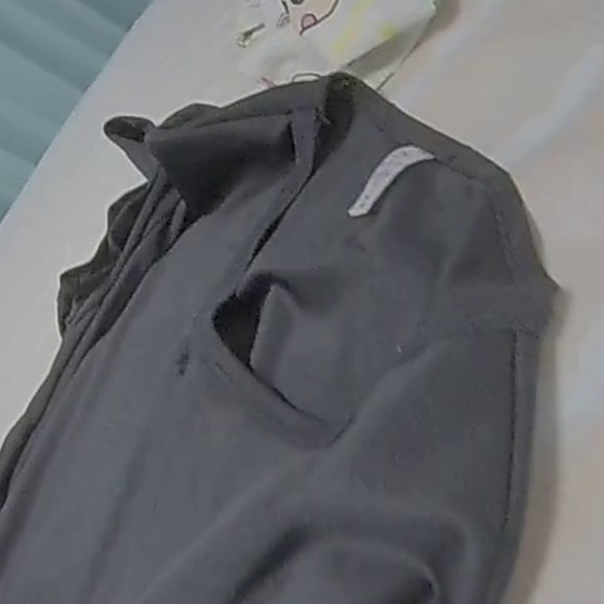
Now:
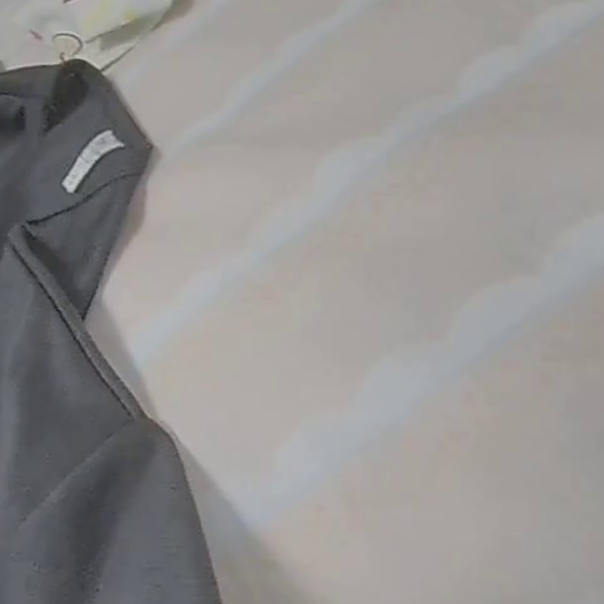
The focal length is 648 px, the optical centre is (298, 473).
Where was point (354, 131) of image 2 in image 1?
out of view
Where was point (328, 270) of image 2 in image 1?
out of view
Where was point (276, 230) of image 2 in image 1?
out of view
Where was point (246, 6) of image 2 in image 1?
out of view
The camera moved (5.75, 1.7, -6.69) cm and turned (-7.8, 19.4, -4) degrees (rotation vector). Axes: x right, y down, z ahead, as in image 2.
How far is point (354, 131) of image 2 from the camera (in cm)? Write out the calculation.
Match in image 1: out of view, so can't triangulate
Depth by eye: about 20.0 cm
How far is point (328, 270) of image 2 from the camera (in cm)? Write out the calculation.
Match in image 1: out of view, so can't triangulate
Depth by eye: about 18.7 cm
